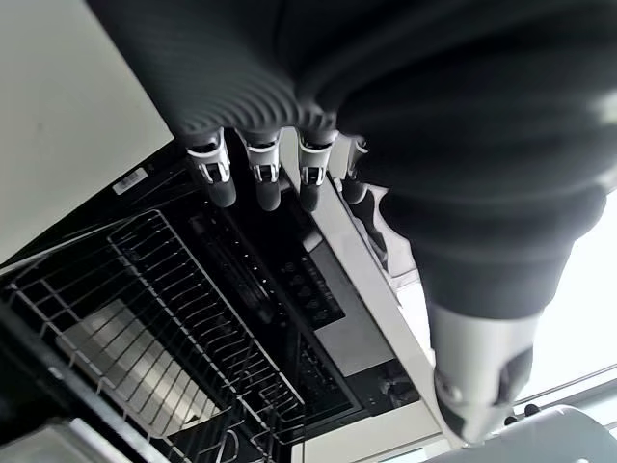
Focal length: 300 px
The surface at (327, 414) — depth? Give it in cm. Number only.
58.0

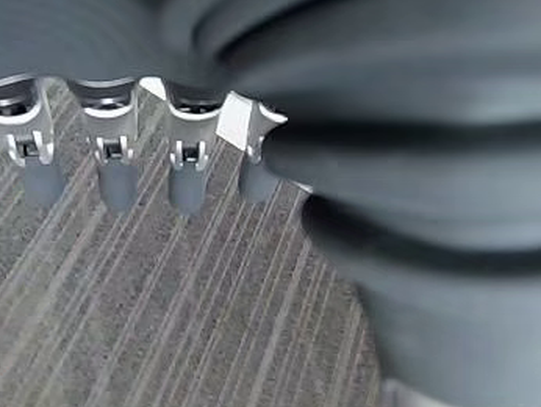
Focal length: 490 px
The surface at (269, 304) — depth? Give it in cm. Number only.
74.6

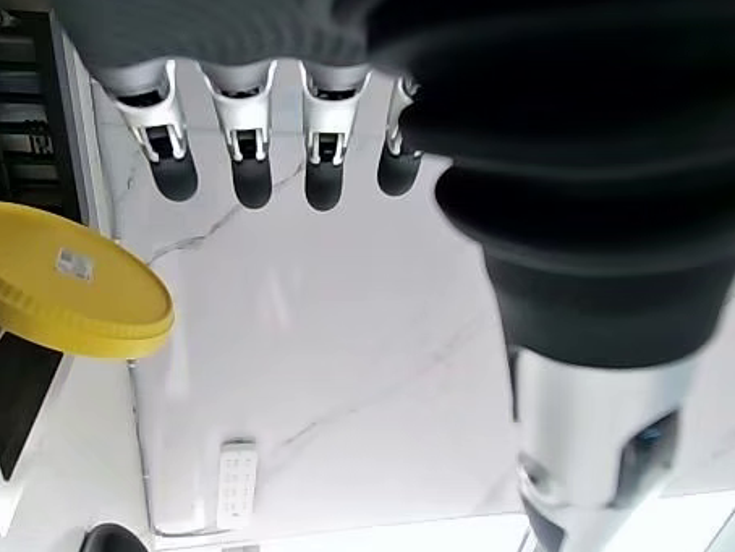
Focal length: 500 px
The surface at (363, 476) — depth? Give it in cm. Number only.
101.2

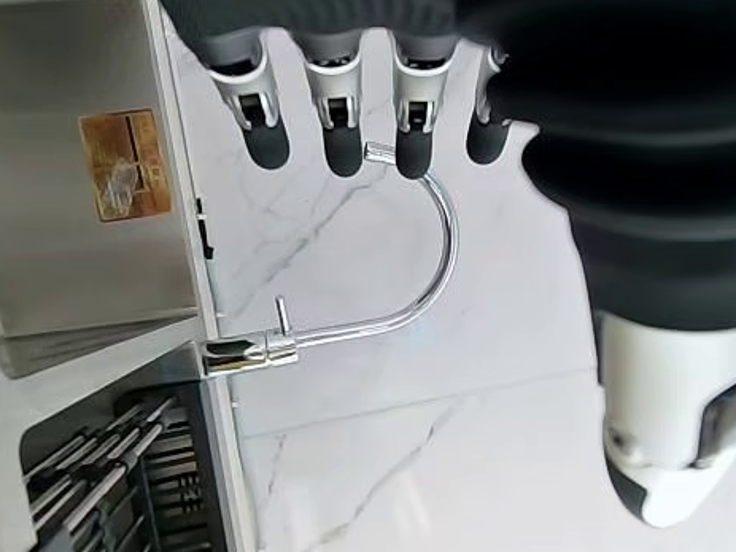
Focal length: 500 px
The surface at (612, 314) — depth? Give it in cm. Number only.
6.8

